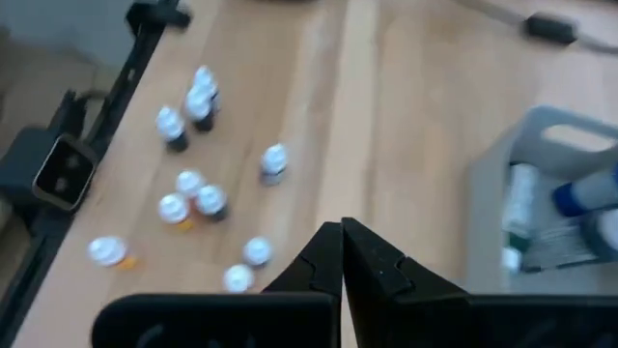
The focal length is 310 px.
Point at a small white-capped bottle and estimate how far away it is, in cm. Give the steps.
Pixel: (275, 155)
Edges: (261, 164), (287, 164)
Size in the image = 287 - 261 = 26 px
Actual size ~ 2.0 cm
Distance = focal length * actual size / size in the image = 310 * 2.0 / 26 = 23.8 cm
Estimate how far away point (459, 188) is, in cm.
29.9
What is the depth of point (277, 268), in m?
0.24
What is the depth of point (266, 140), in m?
0.29
